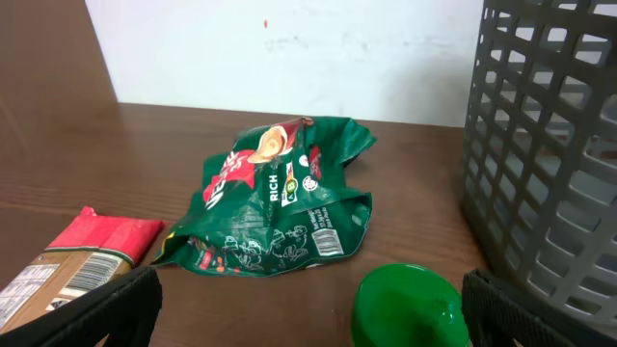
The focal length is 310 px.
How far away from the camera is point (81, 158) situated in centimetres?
49.1

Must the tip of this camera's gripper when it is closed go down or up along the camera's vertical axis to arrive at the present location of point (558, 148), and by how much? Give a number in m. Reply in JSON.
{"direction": "up", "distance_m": 0.049}

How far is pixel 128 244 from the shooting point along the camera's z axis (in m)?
0.303

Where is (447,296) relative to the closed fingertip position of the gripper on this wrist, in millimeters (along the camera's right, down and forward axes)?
(84, 40, 92)

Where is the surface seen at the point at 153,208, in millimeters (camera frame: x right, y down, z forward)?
(-194, 43, 385)

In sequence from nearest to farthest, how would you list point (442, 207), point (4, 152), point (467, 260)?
point (467, 260)
point (442, 207)
point (4, 152)

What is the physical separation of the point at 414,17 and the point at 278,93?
0.903 feet

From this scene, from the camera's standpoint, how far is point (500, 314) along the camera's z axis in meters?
0.074

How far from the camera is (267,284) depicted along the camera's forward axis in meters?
0.293

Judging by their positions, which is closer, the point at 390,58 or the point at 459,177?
the point at 459,177

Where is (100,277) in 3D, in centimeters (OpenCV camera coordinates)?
(-18.2, 8.9, 26.8)

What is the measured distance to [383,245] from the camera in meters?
0.337

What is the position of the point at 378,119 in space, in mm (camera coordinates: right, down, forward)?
(132, -107, 610)

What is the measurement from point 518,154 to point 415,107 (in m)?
0.366

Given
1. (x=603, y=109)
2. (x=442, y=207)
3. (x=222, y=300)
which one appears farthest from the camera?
(x=442, y=207)

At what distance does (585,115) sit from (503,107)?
0.296ft

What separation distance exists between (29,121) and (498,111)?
68.8cm

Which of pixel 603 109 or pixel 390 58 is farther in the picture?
pixel 390 58

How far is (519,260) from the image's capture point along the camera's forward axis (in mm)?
247

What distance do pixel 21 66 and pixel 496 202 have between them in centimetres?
70.0

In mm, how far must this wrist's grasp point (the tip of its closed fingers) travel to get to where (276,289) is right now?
209

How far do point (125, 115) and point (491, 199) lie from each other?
2.188 feet

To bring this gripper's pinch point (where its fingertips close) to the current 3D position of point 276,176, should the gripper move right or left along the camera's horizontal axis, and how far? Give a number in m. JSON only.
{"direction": "left", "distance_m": 0.031}

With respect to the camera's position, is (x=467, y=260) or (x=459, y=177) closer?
(x=467, y=260)

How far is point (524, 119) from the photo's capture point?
22.7 centimetres

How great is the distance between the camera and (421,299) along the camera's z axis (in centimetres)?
18.8

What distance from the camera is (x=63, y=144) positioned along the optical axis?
0.533 m
